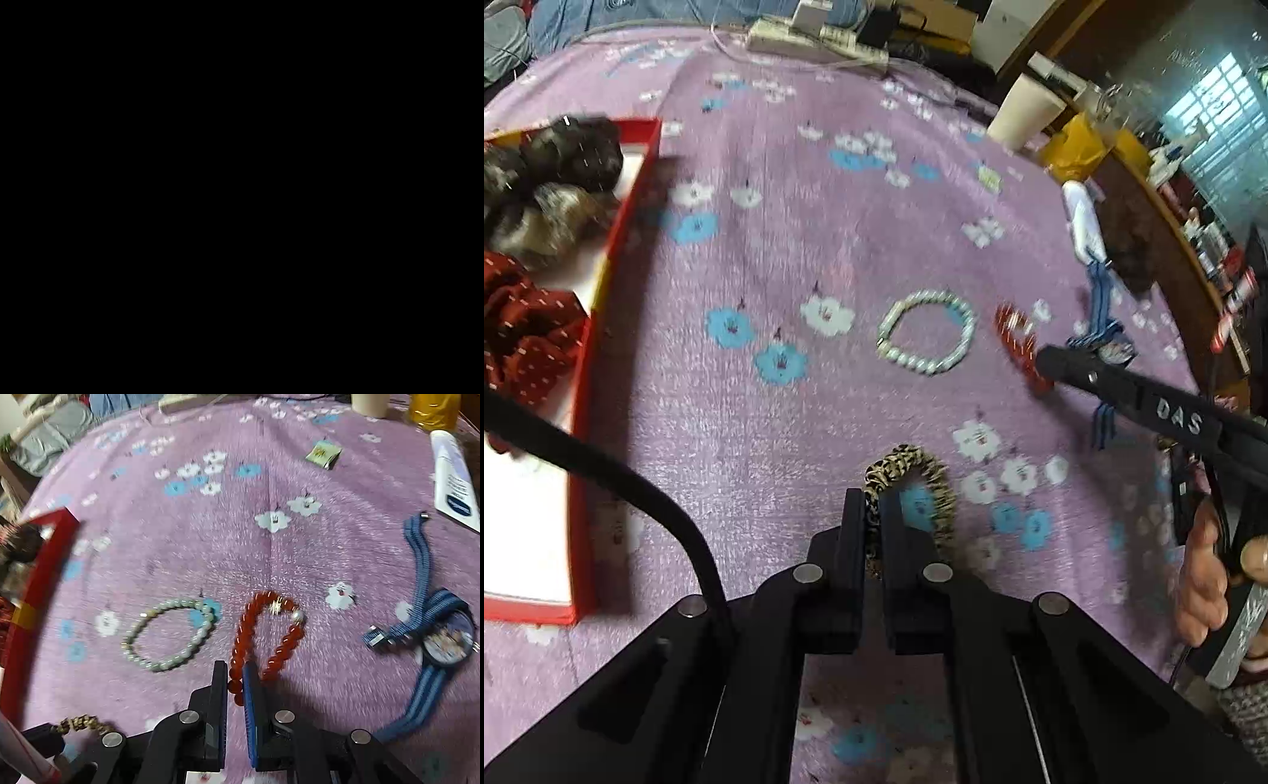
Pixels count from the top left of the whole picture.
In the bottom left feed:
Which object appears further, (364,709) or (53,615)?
(53,615)

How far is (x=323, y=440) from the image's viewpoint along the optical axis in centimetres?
23.3

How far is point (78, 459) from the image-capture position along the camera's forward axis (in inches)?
15.43

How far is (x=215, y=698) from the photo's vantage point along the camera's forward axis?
0.290 feet

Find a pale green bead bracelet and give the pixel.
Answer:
[171, 636]

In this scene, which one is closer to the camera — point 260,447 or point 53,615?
point 53,615

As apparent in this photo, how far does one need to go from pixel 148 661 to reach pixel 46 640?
0.430 feet

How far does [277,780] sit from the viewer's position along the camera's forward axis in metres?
0.107

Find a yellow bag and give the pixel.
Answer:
(432, 394)

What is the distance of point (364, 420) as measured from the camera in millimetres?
251

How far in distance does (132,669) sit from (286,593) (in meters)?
0.120

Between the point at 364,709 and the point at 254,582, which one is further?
the point at 254,582

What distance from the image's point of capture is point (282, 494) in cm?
20.3

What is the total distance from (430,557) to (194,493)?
0.207m

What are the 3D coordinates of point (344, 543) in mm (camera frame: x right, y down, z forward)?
(77, -34, 169)

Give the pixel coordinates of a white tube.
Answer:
(453,479)

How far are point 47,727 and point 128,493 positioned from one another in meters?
0.256

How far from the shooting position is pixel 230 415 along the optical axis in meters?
0.309

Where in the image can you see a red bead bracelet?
(268, 631)

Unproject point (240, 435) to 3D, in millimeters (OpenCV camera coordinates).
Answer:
(2, -192, 268)

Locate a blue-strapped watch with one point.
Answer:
[444,636]

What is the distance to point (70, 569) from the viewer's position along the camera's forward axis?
222mm
